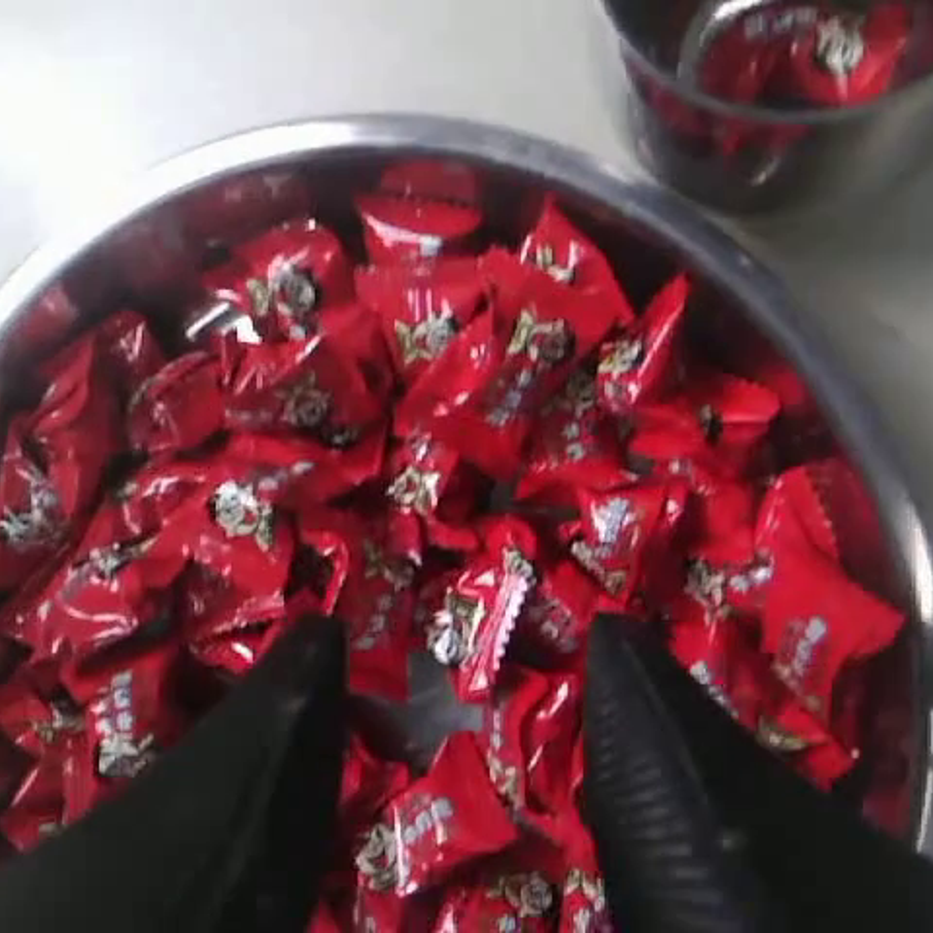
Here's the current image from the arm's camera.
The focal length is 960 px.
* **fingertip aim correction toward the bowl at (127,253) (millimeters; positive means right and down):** -78, -31
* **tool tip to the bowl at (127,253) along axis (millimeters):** 122
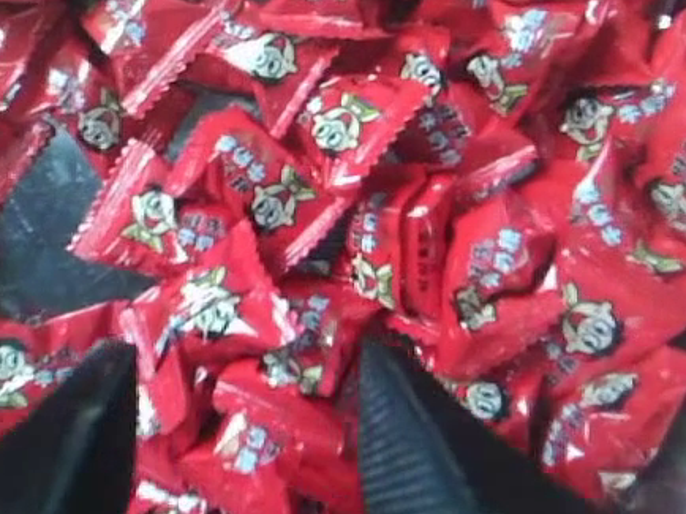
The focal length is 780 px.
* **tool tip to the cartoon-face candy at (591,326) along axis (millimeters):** 41
